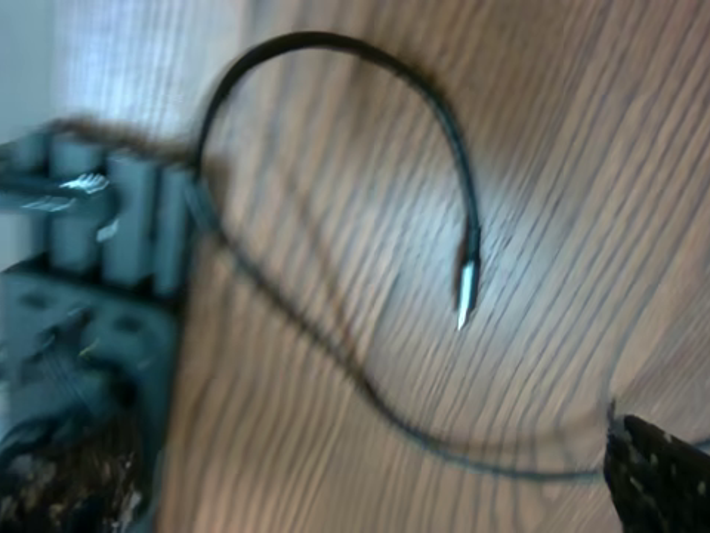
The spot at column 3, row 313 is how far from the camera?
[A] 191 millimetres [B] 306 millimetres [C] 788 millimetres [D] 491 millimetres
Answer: [A]
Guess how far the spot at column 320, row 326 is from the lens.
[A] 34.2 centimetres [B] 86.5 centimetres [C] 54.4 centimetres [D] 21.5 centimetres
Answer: [D]
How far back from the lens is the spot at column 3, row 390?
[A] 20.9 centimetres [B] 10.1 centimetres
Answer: [A]
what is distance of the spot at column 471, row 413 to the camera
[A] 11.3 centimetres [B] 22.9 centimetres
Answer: [B]
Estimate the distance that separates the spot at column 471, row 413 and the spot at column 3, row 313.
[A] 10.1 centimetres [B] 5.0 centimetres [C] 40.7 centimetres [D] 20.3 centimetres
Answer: [D]
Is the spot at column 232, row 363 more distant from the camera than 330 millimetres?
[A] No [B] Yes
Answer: [A]
